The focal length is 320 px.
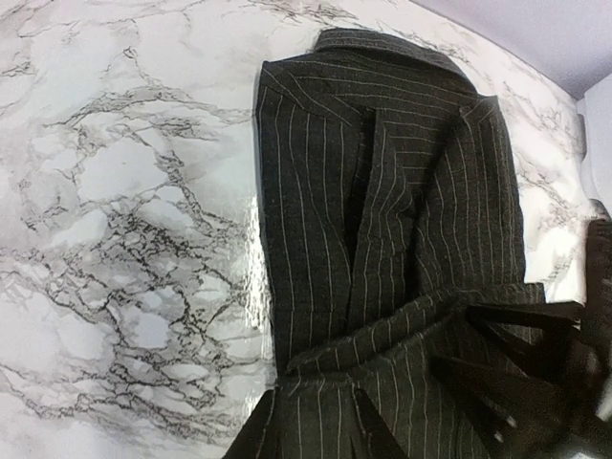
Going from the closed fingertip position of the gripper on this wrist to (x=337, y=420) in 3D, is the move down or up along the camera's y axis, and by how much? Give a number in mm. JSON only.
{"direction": "down", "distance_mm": 59}

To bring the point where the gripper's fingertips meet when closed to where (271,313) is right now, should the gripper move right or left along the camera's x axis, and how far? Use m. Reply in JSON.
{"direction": "left", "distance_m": 0.025}

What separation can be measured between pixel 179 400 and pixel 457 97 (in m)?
0.316

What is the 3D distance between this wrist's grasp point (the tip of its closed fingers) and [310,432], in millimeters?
101

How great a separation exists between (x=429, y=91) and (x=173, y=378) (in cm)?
28.4

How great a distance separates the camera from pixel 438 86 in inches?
9.73

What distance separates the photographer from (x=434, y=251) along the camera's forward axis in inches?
8.35

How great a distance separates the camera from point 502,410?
0.133 metres

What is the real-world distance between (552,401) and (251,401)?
0.168 meters

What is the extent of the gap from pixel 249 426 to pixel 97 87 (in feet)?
0.741

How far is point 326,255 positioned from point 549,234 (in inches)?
10.89

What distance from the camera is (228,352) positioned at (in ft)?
0.575

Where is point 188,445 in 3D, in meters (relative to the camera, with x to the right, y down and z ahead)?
(-0.074, 0.125, 0.156)

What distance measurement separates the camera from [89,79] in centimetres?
17.2

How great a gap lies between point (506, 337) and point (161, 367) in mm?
231

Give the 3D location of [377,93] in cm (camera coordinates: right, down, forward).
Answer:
(4.9, -10.8, 22.5)

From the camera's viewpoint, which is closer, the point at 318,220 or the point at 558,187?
the point at 318,220

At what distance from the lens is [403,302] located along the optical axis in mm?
203

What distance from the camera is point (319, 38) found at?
9.12 inches

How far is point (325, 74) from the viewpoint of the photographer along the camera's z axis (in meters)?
0.214

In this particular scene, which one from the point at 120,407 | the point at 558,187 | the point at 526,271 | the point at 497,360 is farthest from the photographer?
the point at 558,187

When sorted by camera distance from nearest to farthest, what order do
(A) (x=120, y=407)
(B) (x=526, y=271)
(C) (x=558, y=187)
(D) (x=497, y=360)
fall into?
(A) (x=120, y=407) < (D) (x=497, y=360) < (B) (x=526, y=271) < (C) (x=558, y=187)

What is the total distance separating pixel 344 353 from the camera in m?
0.181

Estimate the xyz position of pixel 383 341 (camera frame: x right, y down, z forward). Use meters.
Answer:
(0.044, 0.065, 0.189)

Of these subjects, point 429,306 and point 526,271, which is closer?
point 429,306

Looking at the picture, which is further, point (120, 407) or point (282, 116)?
point (282, 116)

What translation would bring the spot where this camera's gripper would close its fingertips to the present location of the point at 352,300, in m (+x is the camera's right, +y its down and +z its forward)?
(0.023, -0.014, 0.096)
